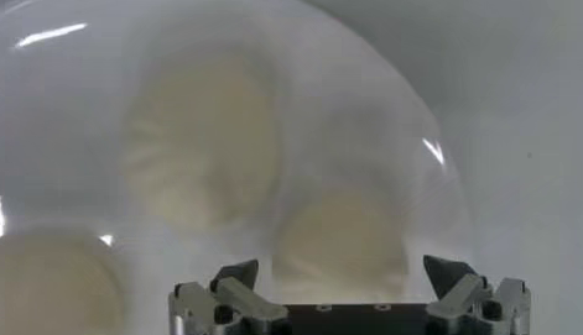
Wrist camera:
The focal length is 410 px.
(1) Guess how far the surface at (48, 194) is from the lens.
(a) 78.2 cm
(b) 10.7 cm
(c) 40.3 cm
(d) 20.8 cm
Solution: (d) 20.8 cm
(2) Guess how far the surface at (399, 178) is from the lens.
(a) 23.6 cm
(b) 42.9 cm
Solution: (a) 23.6 cm
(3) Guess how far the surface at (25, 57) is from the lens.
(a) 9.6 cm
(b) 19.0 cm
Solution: (b) 19.0 cm
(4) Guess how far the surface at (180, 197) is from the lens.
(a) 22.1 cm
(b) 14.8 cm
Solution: (a) 22.1 cm
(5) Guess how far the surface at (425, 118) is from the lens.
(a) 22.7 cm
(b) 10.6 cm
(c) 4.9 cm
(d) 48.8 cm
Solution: (a) 22.7 cm
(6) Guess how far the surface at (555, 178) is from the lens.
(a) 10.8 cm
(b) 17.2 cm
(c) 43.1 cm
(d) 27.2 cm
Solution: (d) 27.2 cm
